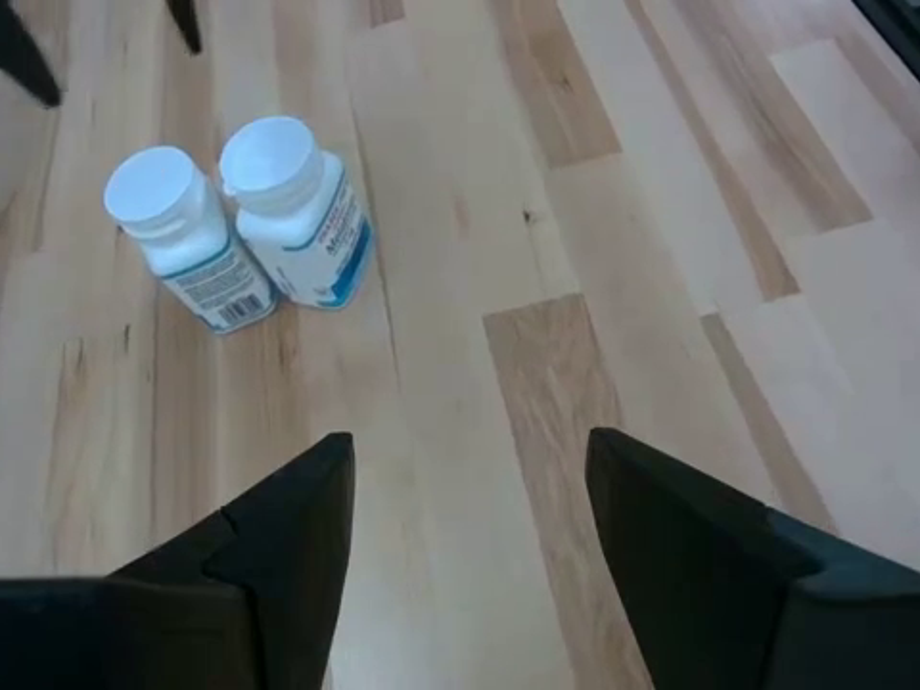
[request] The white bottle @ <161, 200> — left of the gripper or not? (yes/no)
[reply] yes
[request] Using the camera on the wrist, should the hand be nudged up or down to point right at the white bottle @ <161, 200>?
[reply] It's up.
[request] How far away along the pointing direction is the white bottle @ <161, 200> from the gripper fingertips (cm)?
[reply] About 15.2 cm.
